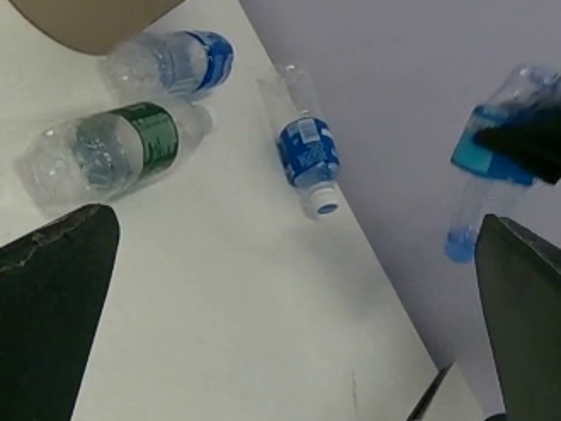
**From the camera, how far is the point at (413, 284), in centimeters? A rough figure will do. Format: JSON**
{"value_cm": 96}

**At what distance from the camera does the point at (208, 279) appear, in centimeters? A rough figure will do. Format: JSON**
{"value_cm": 61}

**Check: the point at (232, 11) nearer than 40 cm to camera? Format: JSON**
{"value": false}

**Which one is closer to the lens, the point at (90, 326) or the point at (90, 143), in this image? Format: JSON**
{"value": "point at (90, 326)"}

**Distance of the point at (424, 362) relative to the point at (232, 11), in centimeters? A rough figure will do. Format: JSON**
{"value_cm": 55}

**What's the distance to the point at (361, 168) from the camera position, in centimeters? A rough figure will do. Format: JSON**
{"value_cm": 97}

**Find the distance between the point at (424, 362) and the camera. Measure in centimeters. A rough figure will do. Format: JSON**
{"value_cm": 90}

